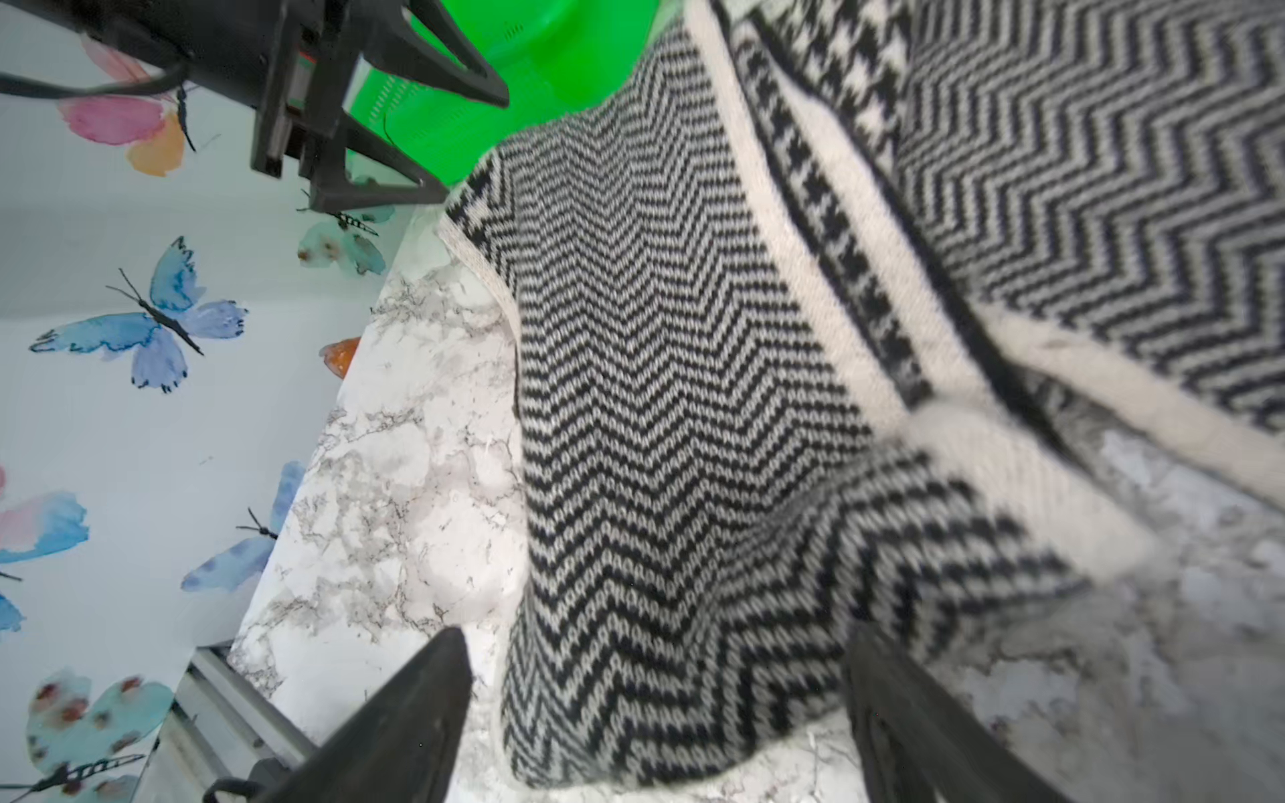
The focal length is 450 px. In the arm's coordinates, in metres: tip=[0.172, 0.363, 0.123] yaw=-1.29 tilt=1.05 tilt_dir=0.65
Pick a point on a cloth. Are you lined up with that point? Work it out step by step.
Cloth: pixel (796, 456)
Spot straight below the gripper: (797, 654)
Error right in the picture ≈ 0.017 m
Error up in the picture ≈ 0.069 m
Picture right, in the arm's axes = (cos(yaw), sin(yaw)) = (cos(-1.29), sin(-1.29)) = (0.277, -0.961)
Picture up, in the arm's axes = (-sin(yaw), cos(yaw)) = (0.961, 0.277)
Move = error right × picture right + error up × picture up = 0.017 × (0.277, -0.961) + 0.069 × (0.961, 0.277) = (0.071, 0.003) m
Target = tip + move = (0.172, 0.363) + (0.071, 0.003) = (0.243, 0.366) m
Length of the move = √(0.071² + 0.003²) = 0.071 m
Lined up (within 0.02 m)? 0.071 ≥ 0.02, so no
